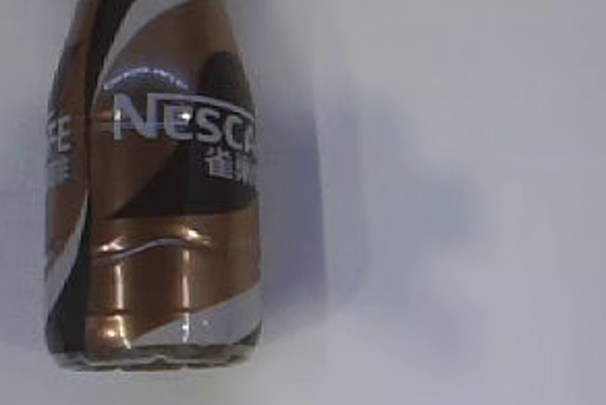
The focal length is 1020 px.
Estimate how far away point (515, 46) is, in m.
0.326
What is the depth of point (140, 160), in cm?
26.0
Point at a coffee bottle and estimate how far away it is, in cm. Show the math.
Location: (152, 125)
Opposite edges: (54, 86), (248, 86)
Span in the image = 248 − 54 = 194 px
Real span ≈ 5.1 cm
Depth = focal length × real span ÷ span in the image = 1020 × 5.1 ÷ 194 = 26.8 cm
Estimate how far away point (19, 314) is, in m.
0.313
